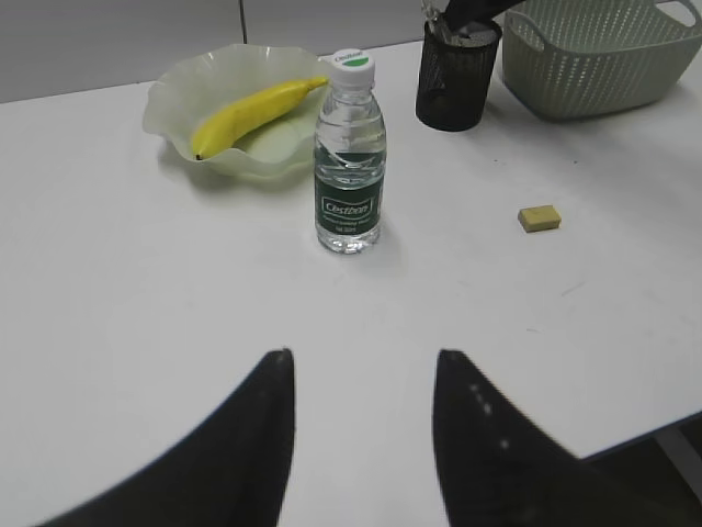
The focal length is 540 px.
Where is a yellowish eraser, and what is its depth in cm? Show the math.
Location: (534, 219)
Endpoints: (519, 221), (558, 215)
Size in the image = sqrt((558 - 519)**2 + (221 - 215)**2) = 39 px
Real size ~ 3.6 cm
Distance = focal length * real size / size in the image = 540 * 3.6 / 39 = 49.8 cm
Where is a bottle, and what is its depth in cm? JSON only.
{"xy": [349, 137], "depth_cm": 39.1}
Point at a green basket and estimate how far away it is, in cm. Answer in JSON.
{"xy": [578, 57], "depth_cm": 54.9}
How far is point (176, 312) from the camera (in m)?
0.43
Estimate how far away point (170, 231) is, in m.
0.49
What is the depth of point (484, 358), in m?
0.40
